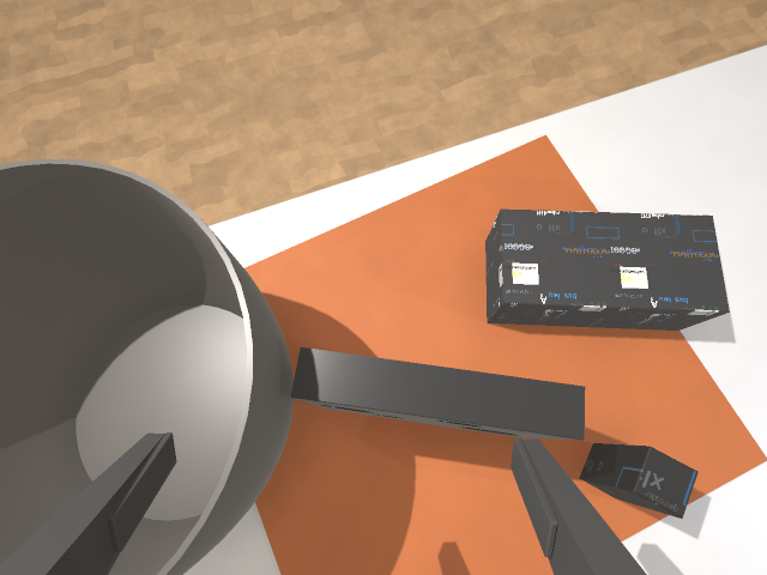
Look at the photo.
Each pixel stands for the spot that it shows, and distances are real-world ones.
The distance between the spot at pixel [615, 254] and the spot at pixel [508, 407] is 16.9 centimeters.
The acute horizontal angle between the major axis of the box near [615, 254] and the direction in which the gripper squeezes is 2 degrees.
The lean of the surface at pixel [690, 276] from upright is 90 degrees.
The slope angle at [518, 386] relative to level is 0 degrees.
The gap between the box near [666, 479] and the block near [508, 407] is 5.2 centimeters.
